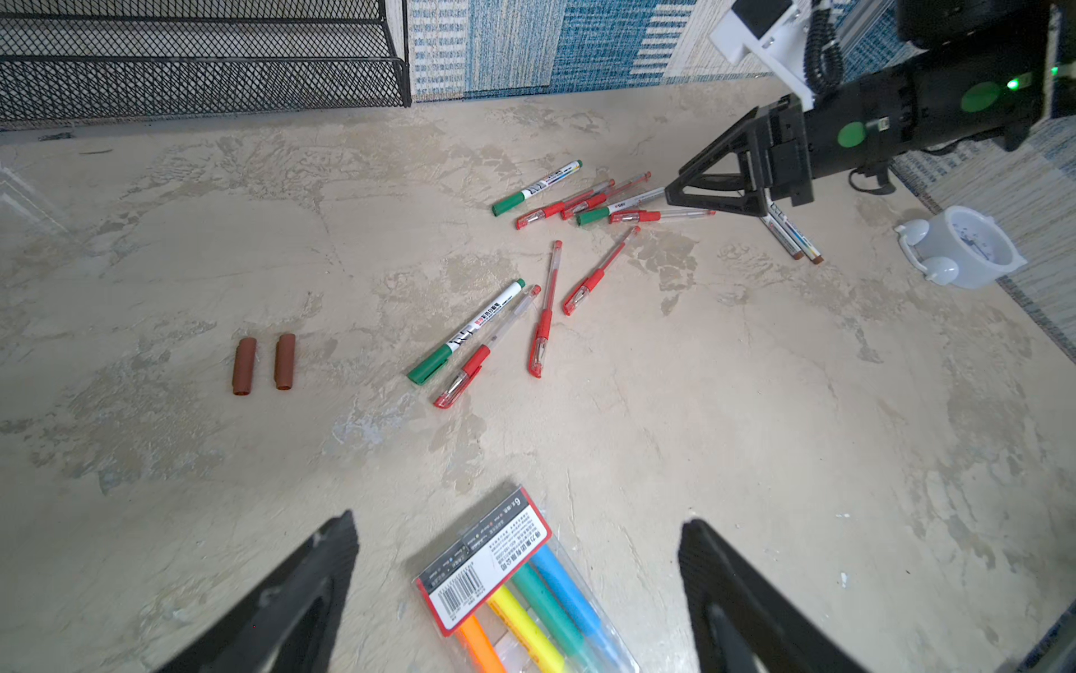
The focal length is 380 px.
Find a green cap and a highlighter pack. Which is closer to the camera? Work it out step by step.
Green cap: at (420, 374), depth: about 31.5 cm
Highlighter pack: at (506, 594), depth: about 25.5 cm
Depths: 25.5 < 31.5
Closer to the camera: highlighter pack
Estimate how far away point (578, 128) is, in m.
0.510
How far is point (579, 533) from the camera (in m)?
0.294
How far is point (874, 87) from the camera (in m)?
0.253
